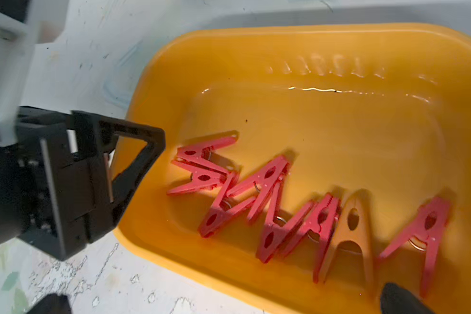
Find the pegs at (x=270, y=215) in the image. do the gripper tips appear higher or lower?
Lower
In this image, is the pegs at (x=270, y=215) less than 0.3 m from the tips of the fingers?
Yes
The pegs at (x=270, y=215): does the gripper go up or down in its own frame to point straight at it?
Down
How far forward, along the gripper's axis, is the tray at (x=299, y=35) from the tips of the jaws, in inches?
6.7 in
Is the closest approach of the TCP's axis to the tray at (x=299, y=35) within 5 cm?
No
